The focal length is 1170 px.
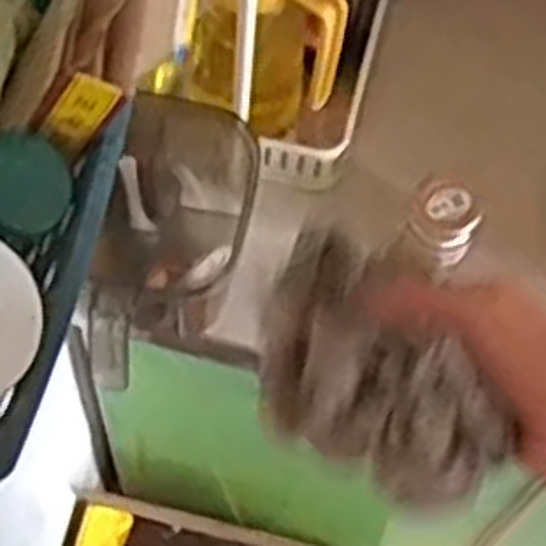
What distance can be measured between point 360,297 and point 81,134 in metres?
0.159

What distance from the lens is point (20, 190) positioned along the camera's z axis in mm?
377

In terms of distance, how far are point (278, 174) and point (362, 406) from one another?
32.5cm

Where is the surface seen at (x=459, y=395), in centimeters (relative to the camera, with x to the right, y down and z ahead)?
(7.3, 4.9, 46.6)

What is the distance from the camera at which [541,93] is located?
0.860 m

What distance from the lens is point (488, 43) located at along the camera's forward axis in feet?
2.827

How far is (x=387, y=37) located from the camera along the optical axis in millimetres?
835

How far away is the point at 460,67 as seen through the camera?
851mm

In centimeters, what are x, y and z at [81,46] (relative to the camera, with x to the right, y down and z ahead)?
(-6.2, -7.3, 37.8)

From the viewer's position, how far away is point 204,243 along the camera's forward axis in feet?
2.419

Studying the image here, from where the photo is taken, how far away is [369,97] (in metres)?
0.815

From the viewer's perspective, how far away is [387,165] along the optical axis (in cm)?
80.4

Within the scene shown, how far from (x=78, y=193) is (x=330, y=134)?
16.91 inches

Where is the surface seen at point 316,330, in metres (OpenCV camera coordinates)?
(0.018, 0.025, 0.499)

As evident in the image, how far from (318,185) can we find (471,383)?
1.129ft

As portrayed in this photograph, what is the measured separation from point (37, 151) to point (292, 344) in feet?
0.534

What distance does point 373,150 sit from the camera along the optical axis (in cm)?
80.5
